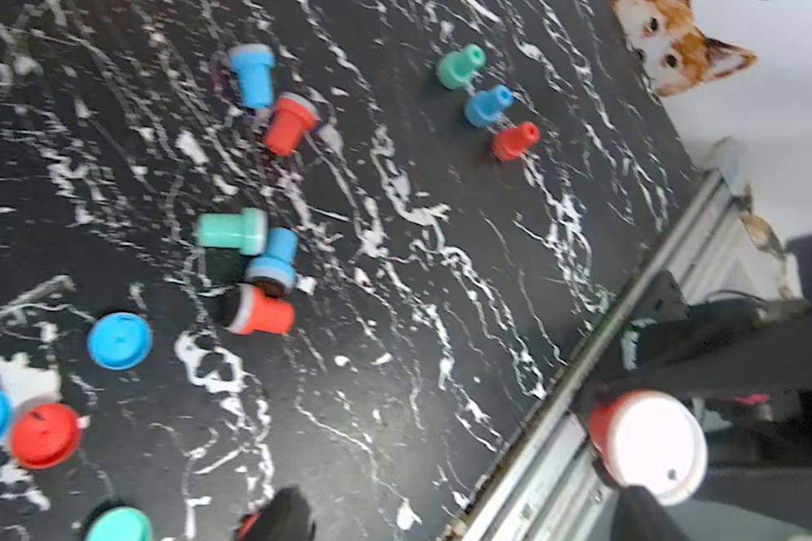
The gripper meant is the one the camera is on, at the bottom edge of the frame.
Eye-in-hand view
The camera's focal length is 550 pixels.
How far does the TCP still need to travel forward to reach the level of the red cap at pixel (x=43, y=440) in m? 0.122 m.
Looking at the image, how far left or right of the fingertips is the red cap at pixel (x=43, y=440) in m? Left by 0.198 m.
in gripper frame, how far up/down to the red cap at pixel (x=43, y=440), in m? Down by 0.121 m.
